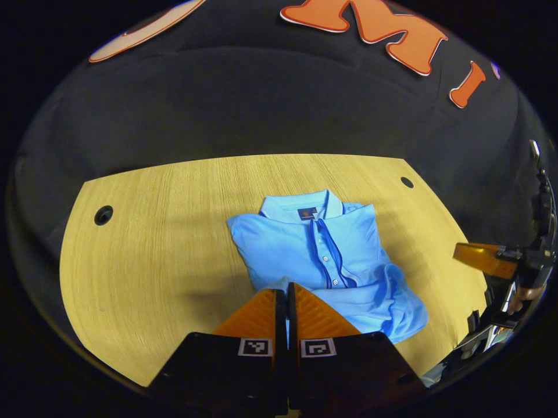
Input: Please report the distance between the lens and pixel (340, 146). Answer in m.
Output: It's about 0.47 meters away.
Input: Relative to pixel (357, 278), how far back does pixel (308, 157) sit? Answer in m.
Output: By about 0.23 meters.
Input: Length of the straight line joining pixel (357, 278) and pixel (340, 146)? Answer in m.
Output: Around 0.39 meters, point to point.
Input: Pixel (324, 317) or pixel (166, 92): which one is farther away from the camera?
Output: Pixel (166, 92) is further.
